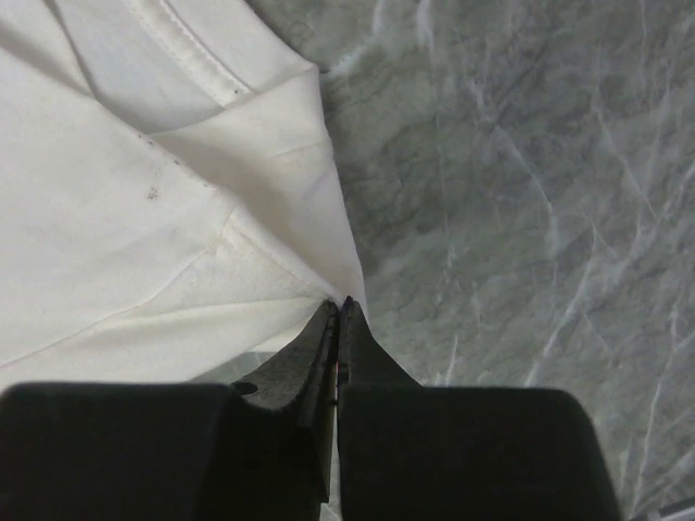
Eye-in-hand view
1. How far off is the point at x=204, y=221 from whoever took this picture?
0.160 m
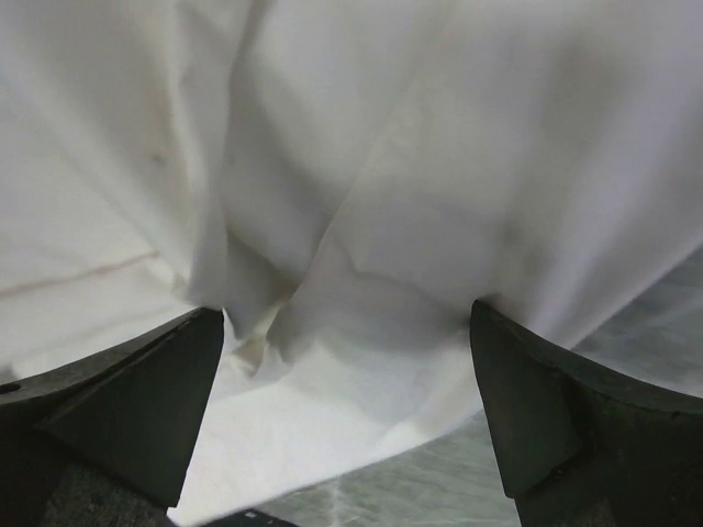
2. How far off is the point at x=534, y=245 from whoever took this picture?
0.128 m
